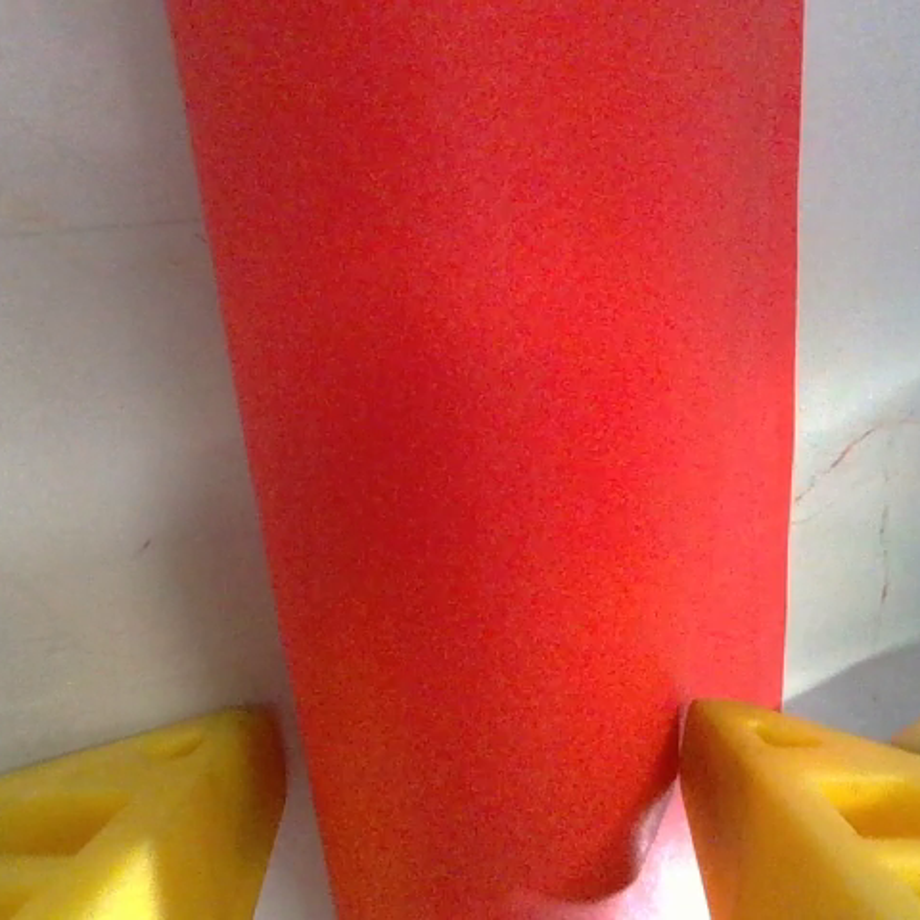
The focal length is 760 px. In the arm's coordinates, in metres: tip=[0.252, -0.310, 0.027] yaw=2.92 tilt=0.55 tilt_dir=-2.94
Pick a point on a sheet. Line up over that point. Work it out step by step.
Sheet: pixel (501, 441)
Going straight down, the gripper lands at: (475, 739)
Error right in the image ≈ 0.000 m
Error up in the image ≈ 0.039 m
Image right, in the arm's axes = (cos(yaw), sin(yaw)) = (cos(2.92), sin(2.92)) = (-0.976, 0.220)
Image up, in the arm's axes = (-sin(yaw), cos(yaw)) = (-0.220, -0.976)
Move = error right × image right + error up × image up = 0.000 × (-0.976, 0.220) + 0.039 × (-0.220, -0.976) = (-0.009, -0.038) m
New position = tip + move = (0.252, -0.310) + (-0.009, -0.038) = (0.243, -0.348) m
Distance to move = √((-0.009)² + (-0.038)²) = 0.039 m
Lined up to begin with (within 0.02 m)? 0.039 ≥ 0.02, so no
